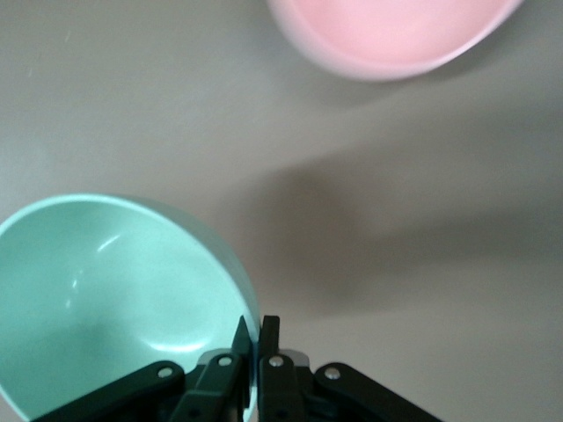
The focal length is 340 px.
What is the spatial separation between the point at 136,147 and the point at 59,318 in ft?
0.555

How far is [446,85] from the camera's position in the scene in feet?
0.752

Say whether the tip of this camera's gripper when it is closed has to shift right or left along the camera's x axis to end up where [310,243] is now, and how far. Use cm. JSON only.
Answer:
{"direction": "right", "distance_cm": 3.4}

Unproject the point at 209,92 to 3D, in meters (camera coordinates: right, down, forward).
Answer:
(-0.059, -0.096, 0.273)

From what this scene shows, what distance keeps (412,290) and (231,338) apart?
16.4 centimetres

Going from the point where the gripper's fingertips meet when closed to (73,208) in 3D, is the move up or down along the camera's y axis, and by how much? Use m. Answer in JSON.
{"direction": "up", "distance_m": 0.062}

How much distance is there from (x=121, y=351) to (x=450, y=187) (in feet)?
0.801

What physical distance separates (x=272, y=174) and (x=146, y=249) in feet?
0.403

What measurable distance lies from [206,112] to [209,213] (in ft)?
0.287

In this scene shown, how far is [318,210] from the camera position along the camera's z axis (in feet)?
0.923

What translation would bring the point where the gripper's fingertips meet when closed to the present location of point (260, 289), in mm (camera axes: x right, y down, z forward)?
(-11, 13, 157)

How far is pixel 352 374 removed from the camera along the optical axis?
10.8cm

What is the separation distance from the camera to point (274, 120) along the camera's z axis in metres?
0.267

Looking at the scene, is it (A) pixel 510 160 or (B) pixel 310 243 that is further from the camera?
(B) pixel 310 243

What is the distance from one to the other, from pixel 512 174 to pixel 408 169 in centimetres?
6.9

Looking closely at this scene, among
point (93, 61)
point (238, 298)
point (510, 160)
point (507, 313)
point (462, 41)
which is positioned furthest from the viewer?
point (93, 61)

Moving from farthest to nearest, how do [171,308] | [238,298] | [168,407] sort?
[171,308] → [238,298] → [168,407]

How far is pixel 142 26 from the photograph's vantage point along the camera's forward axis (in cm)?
26.9

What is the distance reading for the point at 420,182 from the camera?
0.832ft

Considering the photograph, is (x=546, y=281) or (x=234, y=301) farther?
(x=546, y=281)

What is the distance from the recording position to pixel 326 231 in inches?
11.24

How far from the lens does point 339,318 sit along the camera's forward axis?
1.016ft

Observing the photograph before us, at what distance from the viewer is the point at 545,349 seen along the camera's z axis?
0.270 meters

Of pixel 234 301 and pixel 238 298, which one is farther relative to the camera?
pixel 234 301

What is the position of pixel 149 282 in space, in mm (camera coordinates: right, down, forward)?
(-79, 41, 200)

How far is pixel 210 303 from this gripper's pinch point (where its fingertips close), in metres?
0.045

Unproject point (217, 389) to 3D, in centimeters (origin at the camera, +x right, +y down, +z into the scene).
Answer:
(-1.9, 5.2, 10.0)
